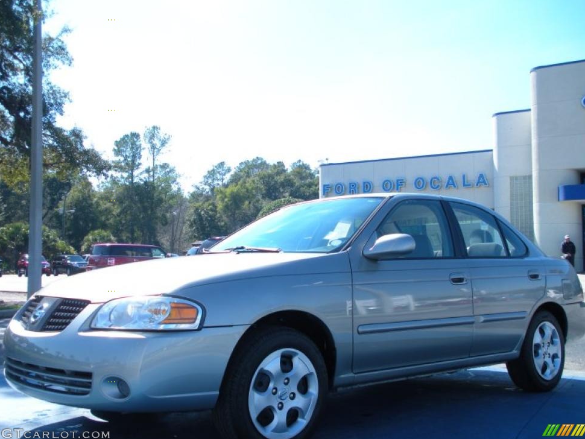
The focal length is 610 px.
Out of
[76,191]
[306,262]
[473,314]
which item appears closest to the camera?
[306,262]

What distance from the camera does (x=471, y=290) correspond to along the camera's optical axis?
4889 millimetres

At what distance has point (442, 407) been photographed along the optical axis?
4.96m

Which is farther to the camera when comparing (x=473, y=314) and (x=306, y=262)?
(x=473, y=314)

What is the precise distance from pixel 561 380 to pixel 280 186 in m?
72.5

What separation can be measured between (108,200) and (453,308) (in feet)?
221

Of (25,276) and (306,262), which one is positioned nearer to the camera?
(306,262)

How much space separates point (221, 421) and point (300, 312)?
0.82 meters

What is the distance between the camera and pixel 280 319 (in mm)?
3866

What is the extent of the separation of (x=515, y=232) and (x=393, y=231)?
185 cm

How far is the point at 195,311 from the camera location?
3.40 meters

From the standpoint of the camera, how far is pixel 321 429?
14.1 ft

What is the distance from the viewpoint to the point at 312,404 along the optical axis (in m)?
3.77

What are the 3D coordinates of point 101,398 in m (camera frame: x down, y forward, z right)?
(0.97, 3.29, -1.03)

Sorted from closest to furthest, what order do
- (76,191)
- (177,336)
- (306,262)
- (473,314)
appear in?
(177,336) < (306,262) < (473,314) < (76,191)

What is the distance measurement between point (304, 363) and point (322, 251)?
0.83 m

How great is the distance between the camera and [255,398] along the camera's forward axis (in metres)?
3.51

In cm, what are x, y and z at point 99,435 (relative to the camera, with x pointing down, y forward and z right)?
(147, 414, -131)

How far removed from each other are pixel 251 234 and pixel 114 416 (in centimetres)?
175

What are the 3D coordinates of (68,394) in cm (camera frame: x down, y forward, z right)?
(97, 339, -125)

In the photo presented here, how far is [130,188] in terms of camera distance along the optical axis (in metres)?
66.6

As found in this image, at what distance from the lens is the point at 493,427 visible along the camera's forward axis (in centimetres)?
440

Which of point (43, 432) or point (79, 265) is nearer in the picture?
point (43, 432)
